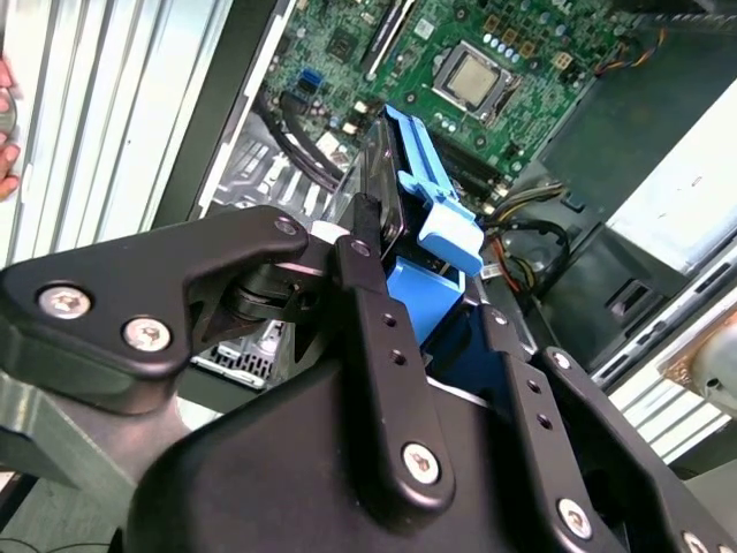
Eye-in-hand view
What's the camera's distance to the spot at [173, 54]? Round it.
40 centimetres
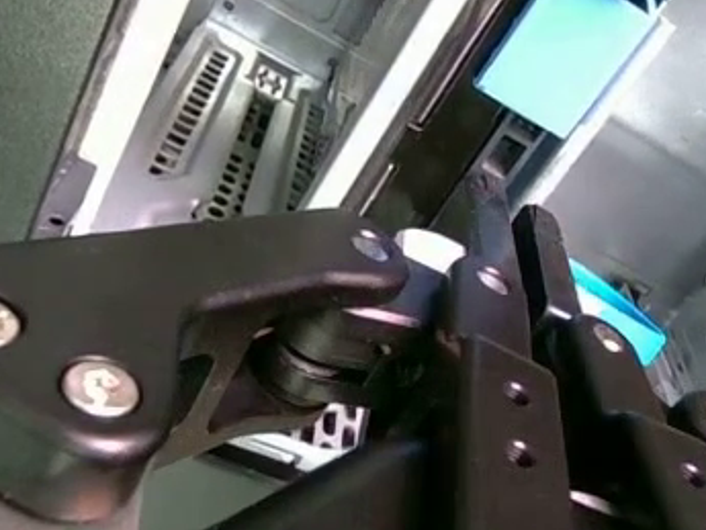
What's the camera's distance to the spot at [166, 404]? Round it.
8 centimetres
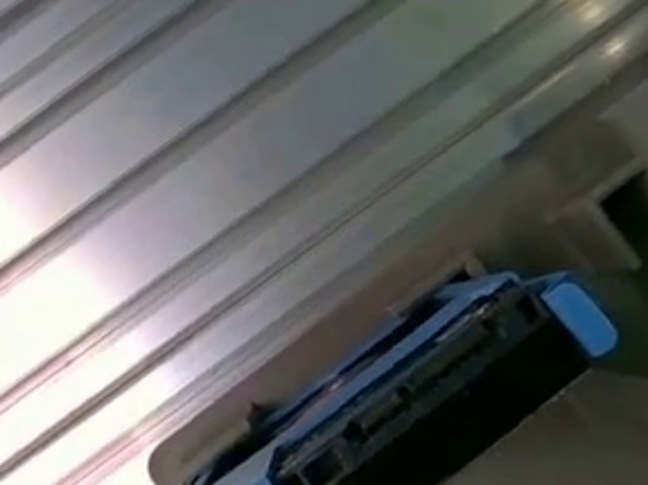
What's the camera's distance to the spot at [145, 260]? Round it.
34 centimetres
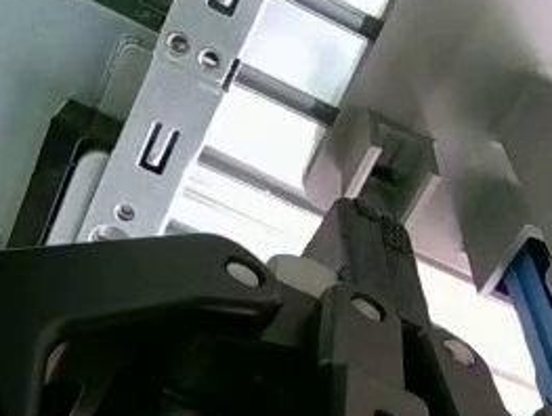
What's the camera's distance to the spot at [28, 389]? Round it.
8 centimetres
